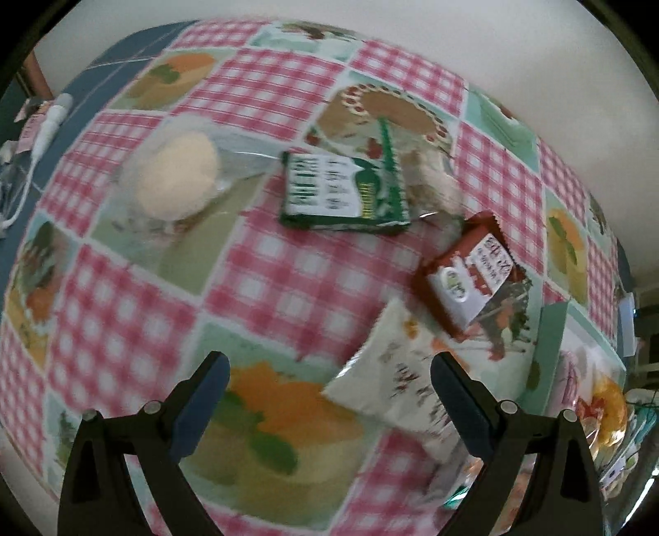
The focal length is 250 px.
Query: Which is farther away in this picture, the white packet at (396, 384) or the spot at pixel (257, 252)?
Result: The spot at pixel (257, 252).
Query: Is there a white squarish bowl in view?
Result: No.
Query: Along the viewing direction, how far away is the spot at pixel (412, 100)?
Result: 185 mm.
